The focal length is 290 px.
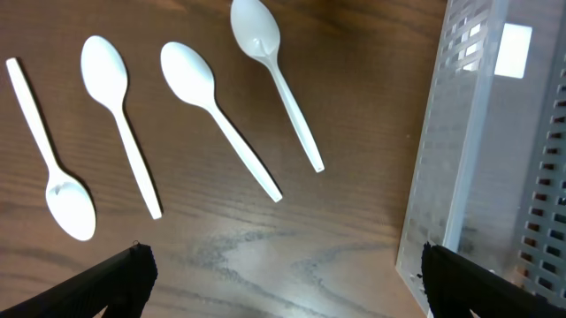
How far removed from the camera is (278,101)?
0.254m

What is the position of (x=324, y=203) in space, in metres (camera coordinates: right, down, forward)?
(0.035, 0.040, 0.260)

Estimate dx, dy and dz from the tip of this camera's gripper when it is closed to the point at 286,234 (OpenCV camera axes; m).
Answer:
(0.002, 0.035, 0.167)

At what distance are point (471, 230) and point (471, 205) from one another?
24 mm

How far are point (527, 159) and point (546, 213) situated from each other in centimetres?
4.9

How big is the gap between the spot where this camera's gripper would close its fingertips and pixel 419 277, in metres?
0.167

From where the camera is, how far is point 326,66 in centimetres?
25.2

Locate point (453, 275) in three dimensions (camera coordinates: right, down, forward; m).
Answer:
(0.046, 0.032, 0.078)

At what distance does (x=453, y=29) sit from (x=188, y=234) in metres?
0.282

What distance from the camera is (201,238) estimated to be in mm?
261

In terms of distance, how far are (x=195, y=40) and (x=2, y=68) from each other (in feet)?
0.555

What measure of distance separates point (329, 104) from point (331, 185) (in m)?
0.073

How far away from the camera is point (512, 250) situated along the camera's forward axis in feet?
0.864

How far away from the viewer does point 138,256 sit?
8.8 cm

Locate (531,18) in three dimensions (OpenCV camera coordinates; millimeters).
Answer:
(215, -123, 249)

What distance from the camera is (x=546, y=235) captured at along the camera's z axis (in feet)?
0.783

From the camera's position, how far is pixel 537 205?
248 millimetres

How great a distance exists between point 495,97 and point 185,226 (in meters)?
0.302

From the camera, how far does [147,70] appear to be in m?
0.250

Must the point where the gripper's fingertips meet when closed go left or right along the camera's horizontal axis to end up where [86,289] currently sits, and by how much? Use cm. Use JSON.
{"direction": "left", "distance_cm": 4.5}

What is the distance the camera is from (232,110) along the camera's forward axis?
0.832 feet

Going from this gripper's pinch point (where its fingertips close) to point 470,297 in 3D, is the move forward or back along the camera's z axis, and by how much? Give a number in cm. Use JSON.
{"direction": "back", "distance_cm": 2.4}
